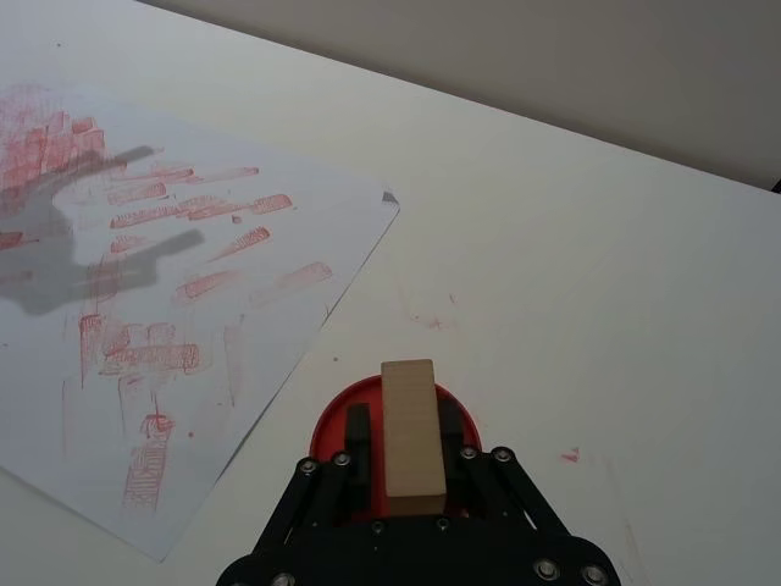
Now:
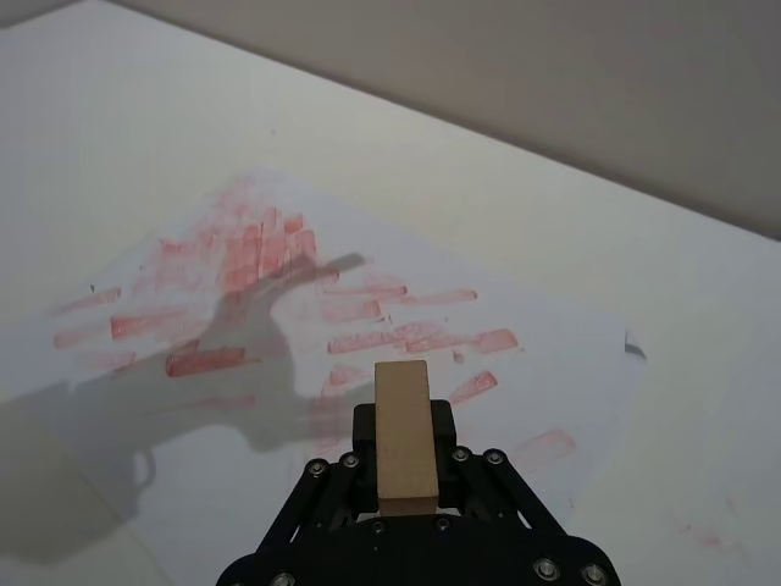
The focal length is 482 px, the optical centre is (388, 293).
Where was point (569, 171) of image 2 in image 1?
[351, 66]
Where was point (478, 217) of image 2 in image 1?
[266, 109]
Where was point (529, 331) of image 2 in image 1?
[302, 193]
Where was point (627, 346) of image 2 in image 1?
[384, 197]
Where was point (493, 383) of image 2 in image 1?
[266, 236]
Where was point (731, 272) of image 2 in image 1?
[476, 136]
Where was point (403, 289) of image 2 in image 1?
[189, 172]
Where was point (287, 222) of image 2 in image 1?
[75, 124]
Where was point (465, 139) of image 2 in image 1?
[259, 45]
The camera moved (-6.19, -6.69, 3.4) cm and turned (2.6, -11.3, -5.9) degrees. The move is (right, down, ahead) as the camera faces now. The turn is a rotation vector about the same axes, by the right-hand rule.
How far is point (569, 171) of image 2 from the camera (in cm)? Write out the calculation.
Match in image 1: (351, 66)
Lens distortion: small
Corrected for the turn = (351, 66) rotated by (-2.6, 11.3, 5.9) degrees = (468, 93)
Shift in x = 468 - 569 = -101 px
Pixels from centre = 468 - 388 = 80 px
Depth = (focal length · move right - pixels from centre · move ahead) / shift = (482 · (-6.19) - 80 · 3.4) / (-101) = (-2983.58 - 272) / (-101) = -3255.58 / (-101) = 32.2 cm
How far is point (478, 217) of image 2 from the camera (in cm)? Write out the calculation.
Match in image 1: (266, 109)
Lens distortion: small
Corrected for the turn = (266, 109) rotated by (-2.6, 11.3, 5.9) degrees = (382, 132)
Shift in x = 382 - 478 = -96 px
Pixels from centre = 382 - 388 = -6 px
Depth = (focal length · move right - pixels from centre · move ahead) / shift = (482 · (-6.19) - (-6) · 3.4) / (-96) = (-2983.58 - (-20.4)) / (-96) = -2963.18 / (-96) = 30.9 cm
